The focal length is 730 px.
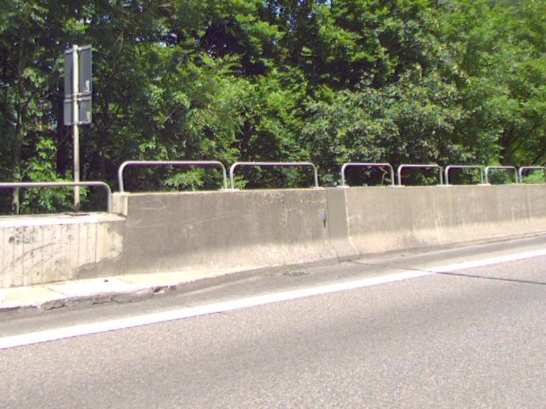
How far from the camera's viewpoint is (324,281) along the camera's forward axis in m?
10.0

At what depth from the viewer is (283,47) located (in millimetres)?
30468

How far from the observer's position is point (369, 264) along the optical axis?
11877mm

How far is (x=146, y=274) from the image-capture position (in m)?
8.90

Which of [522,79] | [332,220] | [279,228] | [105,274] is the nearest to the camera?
[105,274]

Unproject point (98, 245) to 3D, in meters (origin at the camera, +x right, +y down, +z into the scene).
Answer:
(-2.10, 0.47, 8.56)

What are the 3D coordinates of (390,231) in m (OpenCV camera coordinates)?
(2.07, 0.46, 13.72)

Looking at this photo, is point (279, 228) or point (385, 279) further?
point (279, 228)

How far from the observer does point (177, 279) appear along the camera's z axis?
8.82 m

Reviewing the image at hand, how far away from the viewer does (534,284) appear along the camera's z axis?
34.1ft

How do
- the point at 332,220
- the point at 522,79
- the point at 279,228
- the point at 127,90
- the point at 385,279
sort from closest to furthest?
the point at 385,279 < the point at 279,228 < the point at 332,220 < the point at 127,90 < the point at 522,79

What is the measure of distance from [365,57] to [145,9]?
11.3 meters

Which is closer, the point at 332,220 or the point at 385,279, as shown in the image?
the point at 385,279

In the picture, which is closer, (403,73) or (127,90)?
(127,90)

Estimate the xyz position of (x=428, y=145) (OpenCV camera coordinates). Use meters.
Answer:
(4.58, -1.73, 22.91)

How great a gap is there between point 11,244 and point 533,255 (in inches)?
369

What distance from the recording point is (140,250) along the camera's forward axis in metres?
9.10

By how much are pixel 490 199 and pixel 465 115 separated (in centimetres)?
1176

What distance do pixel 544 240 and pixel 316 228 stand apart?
6.73m

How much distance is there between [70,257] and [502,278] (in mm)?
5864

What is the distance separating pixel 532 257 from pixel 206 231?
19.8 feet

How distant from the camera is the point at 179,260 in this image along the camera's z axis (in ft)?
31.5

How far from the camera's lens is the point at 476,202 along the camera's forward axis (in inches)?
646
